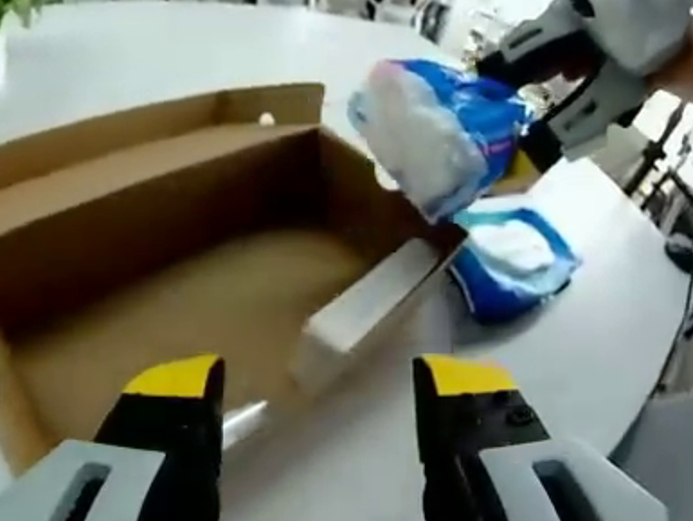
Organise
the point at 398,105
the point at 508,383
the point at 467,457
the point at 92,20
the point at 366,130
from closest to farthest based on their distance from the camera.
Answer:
1. the point at 467,457
2. the point at 508,383
3. the point at 398,105
4. the point at 366,130
5. the point at 92,20

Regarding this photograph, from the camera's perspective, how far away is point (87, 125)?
0.274 meters

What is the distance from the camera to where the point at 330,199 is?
32.0cm

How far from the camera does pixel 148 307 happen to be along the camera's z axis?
0.243m

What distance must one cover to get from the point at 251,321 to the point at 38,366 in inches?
6.17

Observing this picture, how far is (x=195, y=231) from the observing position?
27.0 cm

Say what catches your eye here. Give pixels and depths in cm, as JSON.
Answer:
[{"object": "open brown cardboard shoe box", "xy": [123, 249], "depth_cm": 22.5}]

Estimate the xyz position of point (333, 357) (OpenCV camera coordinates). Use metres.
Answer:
(-0.006, 0.053, 0.204)

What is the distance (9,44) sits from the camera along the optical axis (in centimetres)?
42.2

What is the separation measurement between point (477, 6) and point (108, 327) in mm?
5146

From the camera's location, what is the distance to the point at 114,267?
22.7cm

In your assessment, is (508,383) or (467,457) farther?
(508,383)

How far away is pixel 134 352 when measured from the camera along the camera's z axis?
0.721 feet

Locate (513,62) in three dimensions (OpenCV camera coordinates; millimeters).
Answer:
(113, -124, 209)

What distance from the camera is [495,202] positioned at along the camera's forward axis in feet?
1.560

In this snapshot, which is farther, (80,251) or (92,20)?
(92,20)

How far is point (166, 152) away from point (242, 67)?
365mm

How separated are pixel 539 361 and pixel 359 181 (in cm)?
23.2
